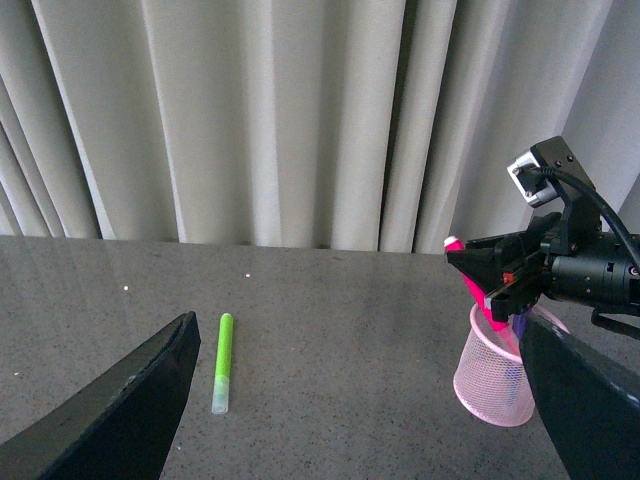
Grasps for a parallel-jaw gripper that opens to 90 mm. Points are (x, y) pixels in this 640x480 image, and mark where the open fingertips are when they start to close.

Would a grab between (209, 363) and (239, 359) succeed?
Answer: Yes

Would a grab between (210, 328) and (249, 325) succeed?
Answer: No

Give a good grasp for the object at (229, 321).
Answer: [[208, 358], [240, 357]]

